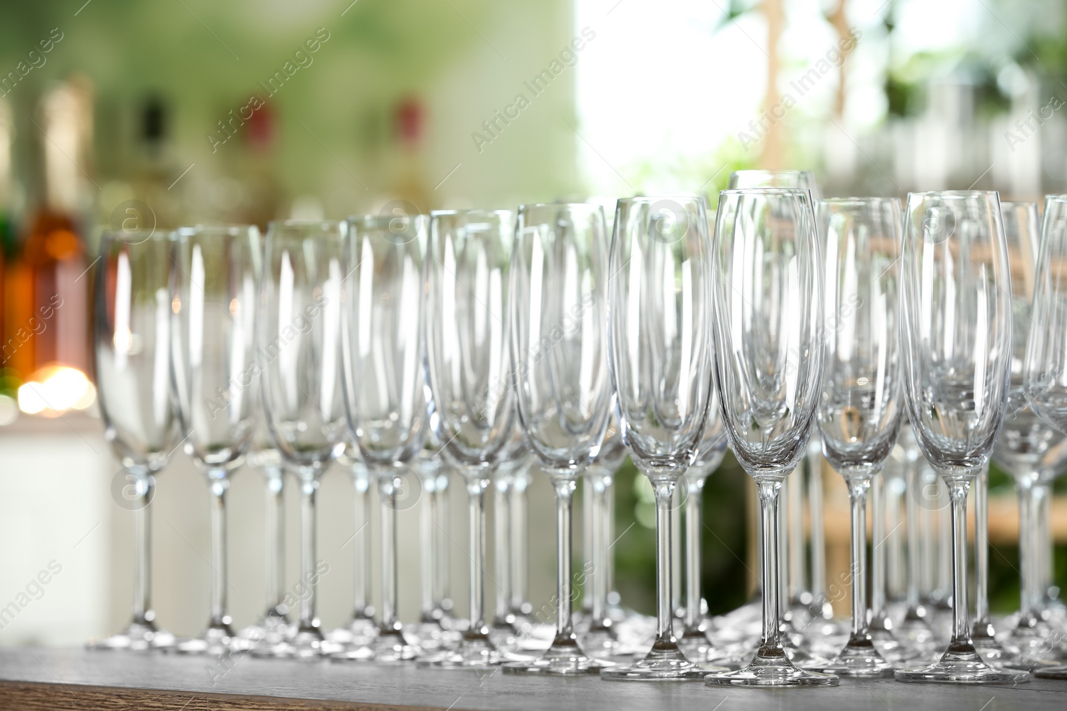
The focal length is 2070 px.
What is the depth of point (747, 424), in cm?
90.1
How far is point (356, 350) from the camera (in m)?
1.024
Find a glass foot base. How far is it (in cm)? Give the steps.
Location: (963, 671)
Edge pixels: (897, 670), (1029, 673)
Size in pixels = √((1029 − 897)² + (673 − 670)²) = 132 px
Physical size ≈ 5.8 cm
Distance from the camera = focal length × physical size ÷ size in pixels = 2070 × 5.8 ÷ 132 = 91.0 cm
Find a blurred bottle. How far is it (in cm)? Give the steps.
Location: (55, 264)
Edge pixels: (48, 415), (67, 82)
Size in pixels = √((67 − 48)² + (415 − 82)²) = 334 px
Physical size ≈ 35.1 cm
Distance from the camera = focal length × physical size ÷ size in pixels = 2070 × 35.1 ÷ 334 = 217.5 cm
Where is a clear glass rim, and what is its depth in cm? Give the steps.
Location: (764, 191)
Edge pixels: (719, 192), (810, 191)
Size in pixels = √((810 − 719)² + (192 − 191)²) = 91 px
Physical size ≈ 4.0 cm
Distance from the camera = focal length × physical size ÷ size in pixels = 2070 × 4.0 ÷ 91 = 91.0 cm
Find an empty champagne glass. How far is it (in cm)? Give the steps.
Location: (769, 375)
Edge pixels: (765, 188), (773, 682)
Size in pixels = √((773 − 765)² + (682 − 188)²) = 494 px
Physical size ≈ 21.5 cm
Distance from the camera = focal length × physical size ÷ size in pixels = 2070 × 21.5 ÷ 494 = 90.1 cm
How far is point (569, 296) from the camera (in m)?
0.960
